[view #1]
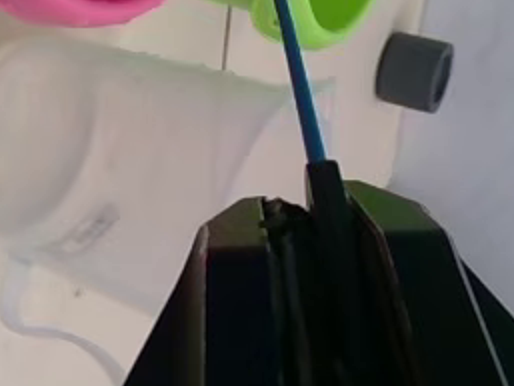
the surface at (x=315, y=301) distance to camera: 73 millimetres
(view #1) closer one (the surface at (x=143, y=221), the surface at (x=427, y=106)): the surface at (x=143, y=221)
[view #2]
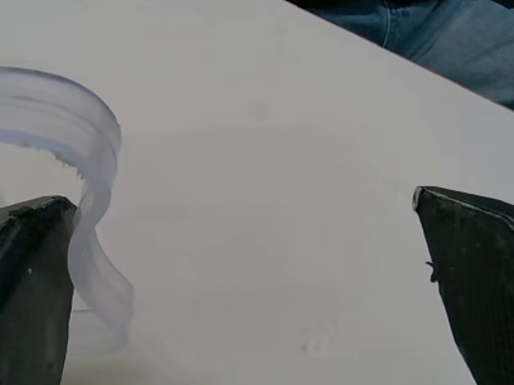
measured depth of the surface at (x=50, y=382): 73 millimetres
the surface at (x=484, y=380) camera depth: 79 millimetres
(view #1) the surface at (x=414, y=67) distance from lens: 670 millimetres
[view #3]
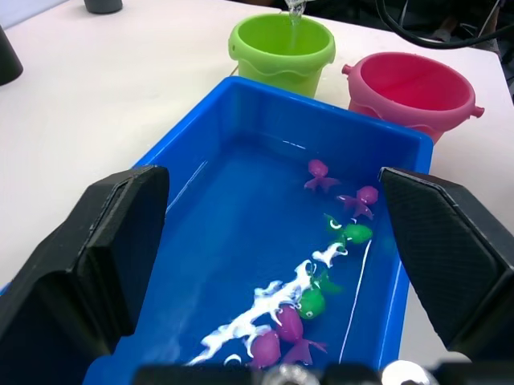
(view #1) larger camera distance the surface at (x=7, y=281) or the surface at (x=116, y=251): the surface at (x=7, y=281)
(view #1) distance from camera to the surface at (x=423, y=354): 62 millimetres
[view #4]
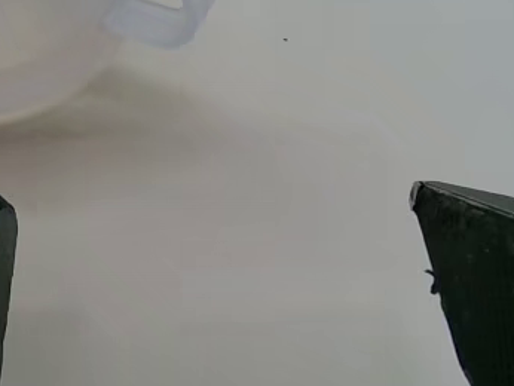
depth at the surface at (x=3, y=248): 86 millimetres
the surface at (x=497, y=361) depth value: 78 millimetres
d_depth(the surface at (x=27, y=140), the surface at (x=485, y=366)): 76 millimetres
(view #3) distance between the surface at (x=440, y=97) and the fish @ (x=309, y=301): 251 millimetres
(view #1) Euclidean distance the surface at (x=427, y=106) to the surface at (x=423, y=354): 645 millimetres
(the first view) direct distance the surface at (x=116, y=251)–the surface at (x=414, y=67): 473 millimetres
